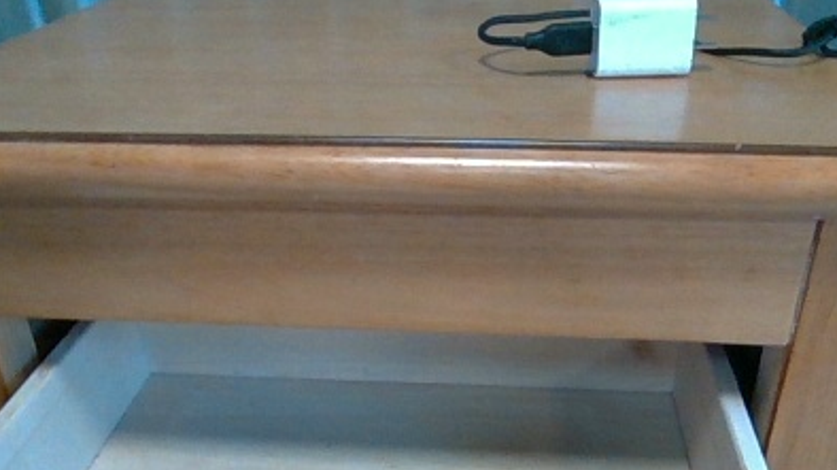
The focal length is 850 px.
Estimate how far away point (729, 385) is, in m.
0.413
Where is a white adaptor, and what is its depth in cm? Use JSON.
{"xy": [642, 28], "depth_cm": 40.0}
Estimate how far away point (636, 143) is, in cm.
33.3
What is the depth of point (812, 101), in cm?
37.6
